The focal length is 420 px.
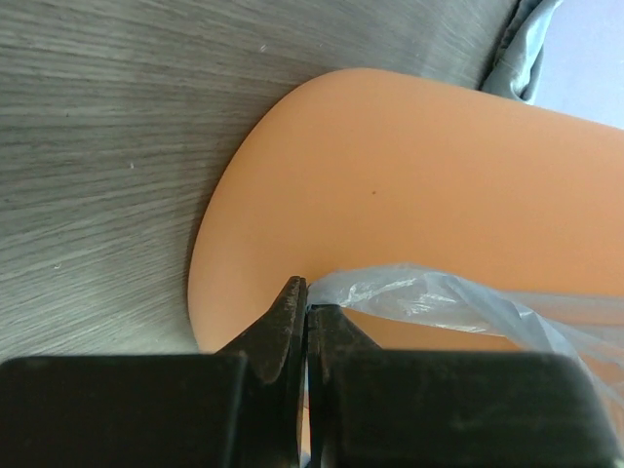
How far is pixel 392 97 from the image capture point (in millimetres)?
184

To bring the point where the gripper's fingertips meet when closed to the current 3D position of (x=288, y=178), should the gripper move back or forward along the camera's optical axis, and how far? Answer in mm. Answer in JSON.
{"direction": "forward", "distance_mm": 23}

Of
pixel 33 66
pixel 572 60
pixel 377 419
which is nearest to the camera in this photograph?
pixel 377 419

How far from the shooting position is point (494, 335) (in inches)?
4.91

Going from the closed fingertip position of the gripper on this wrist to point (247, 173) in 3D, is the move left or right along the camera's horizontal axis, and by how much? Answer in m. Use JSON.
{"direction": "left", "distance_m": 0.025}

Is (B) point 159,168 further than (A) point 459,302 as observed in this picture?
Yes

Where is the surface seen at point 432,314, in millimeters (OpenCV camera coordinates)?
(37, 25, 130)

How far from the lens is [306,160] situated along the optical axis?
0.17 meters

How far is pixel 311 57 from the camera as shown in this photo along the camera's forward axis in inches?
8.43

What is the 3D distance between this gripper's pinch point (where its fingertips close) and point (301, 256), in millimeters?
13

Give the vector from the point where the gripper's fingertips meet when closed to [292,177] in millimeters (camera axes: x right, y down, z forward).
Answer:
(-5, -41, 22)

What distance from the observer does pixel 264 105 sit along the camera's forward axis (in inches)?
7.83

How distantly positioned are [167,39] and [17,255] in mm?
83

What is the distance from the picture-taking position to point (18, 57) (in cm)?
10.5

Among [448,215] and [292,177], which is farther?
[292,177]

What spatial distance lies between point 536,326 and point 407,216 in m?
0.05

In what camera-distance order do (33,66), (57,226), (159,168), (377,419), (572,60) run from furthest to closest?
1. (572,60)
2. (159,168)
3. (57,226)
4. (33,66)
5. (377,419)

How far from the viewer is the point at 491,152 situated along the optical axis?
5.92 inches

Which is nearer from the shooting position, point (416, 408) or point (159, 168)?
point (416, 408)

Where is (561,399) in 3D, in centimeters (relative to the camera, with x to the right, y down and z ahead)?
(1.9, 1.3, 3.2)

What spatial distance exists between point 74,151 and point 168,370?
0.12 meters

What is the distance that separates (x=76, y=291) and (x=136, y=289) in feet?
0.10

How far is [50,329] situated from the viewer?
149 millimetres

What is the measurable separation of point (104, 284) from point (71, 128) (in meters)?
0.06

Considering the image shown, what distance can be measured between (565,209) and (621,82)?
673mm

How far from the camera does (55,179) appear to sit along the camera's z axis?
0.416 feet

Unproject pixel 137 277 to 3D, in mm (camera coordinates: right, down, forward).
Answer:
(-73, 18, 176)
